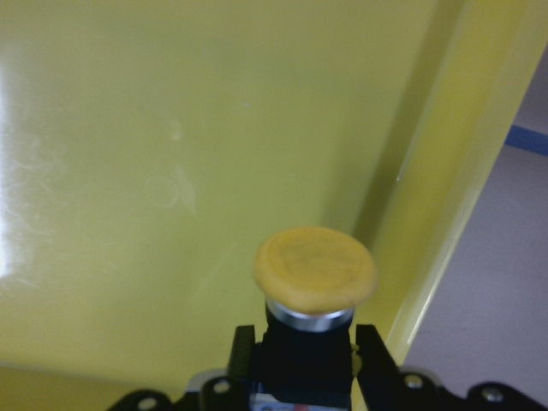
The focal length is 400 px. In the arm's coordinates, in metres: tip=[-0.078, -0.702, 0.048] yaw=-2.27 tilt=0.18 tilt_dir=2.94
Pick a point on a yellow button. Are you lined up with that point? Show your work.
Yellow button: at (314, 270)
Going straight down, the gripper lands at: (290, 292)
Gap right in the picture ≈ 0.000 m
Gap up in the picture ≈ 0.045 m
Picture right, in the arm's axes = (cos(yaw), sin(yaw)) = (cos(-2.27), sin(-2.27)) = (-0.644, -0.765)
Picture up, in the arm's axes = (-sin(yaw), cos(yaw)) = (0.765, -0.644)
Move = gap right × picture right + gap up × picture up = 0.000 × (-0.644, -0.765) + 0.045 × (0.765, -0.644) = (0.034, -0.029) m
Goal = tip + move = (-0.078, -0.702) + (0.034, -0.029) = (-0.044, -0.731) m
Length of the move = √(0.034² + (-0.029)²) = 0.045 m
Lined up (within 0.02 m)? 0.045 ≥ 0.02, so no
